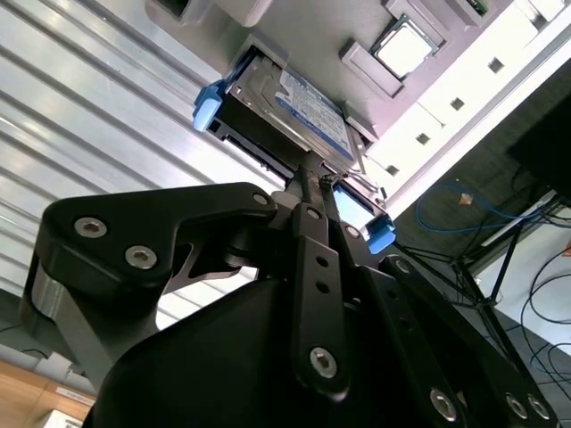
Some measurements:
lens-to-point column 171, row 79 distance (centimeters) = 30.4
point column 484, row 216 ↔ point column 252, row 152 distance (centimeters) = 135.9
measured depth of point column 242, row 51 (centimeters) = 24.8
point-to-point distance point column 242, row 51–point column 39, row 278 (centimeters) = 21.6
